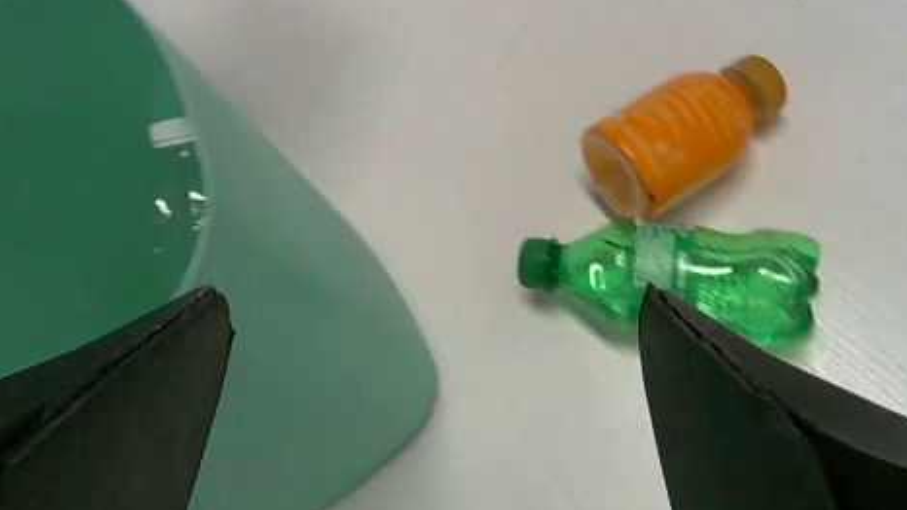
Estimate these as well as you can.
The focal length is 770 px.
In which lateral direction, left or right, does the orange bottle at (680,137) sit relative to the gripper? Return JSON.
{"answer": "right"}
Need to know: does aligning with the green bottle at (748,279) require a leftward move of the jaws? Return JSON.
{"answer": false}
